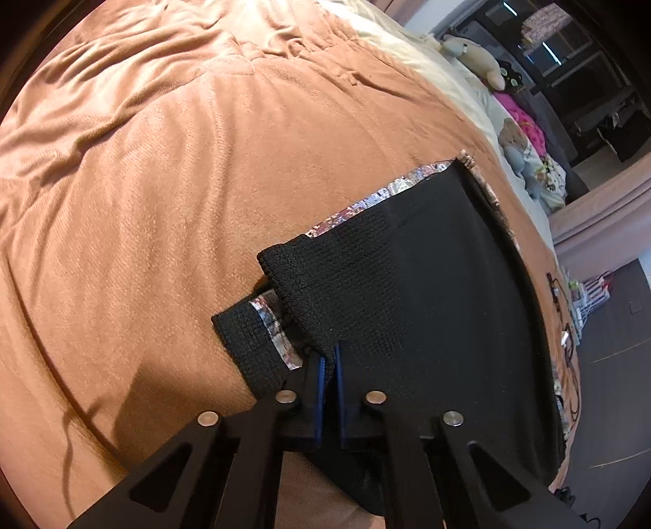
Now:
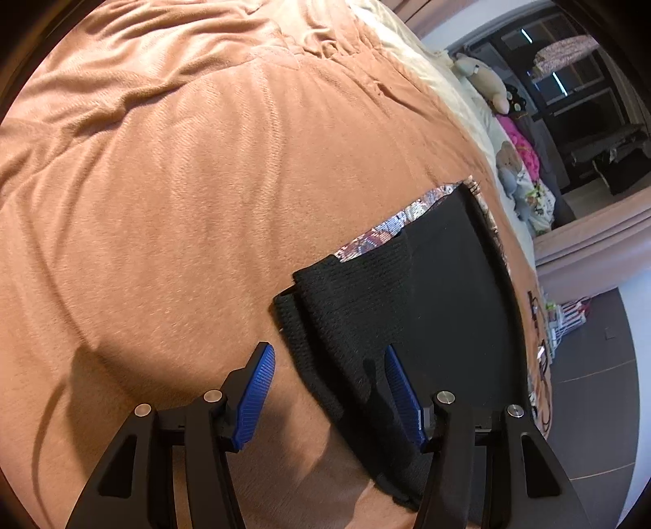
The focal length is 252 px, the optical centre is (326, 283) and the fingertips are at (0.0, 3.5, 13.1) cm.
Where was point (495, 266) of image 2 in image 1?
[503, 245]
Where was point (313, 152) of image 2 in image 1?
[263, 157]
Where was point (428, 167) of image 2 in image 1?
[414, 151]
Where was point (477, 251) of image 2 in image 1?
[480, 228]
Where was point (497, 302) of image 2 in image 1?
[509, 283]
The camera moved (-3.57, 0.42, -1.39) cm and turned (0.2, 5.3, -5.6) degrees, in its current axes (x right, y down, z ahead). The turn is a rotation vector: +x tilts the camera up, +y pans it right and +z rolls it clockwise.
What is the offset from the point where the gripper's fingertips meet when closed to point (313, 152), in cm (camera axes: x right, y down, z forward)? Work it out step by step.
Match in image 1: (263, 157)
Lens distortion: large, but it mostly cancels out here
Without the rotation = (263, 157) rotated by (-0.2, -5.3, 5.6) degrees = (251, 148)
Parallax in x = 251 - 313 = -62 px
Pixels from centre = 251 - 326 = -75 px
Depth = (focal length * move right - pixels from centre * move ahead) / parallax = (252 * (-3.57) - (-75) * (-1.39)) / (-62) = (-899.64 - 104.25) / (-62) = -1003.89 / (-62) = 16.2 cm
Right of the camera: about -0.9 cm
Down from the camera: about -9.3 cm
From the fingertips = (right, down, depth) - fingertips = (-0.9, -9.3, 16.2) - (0.0, 3.5, 13.1) = (-0.9, -12.8, 3.1) cm
If I closed now, would that point be between the fingertips? no
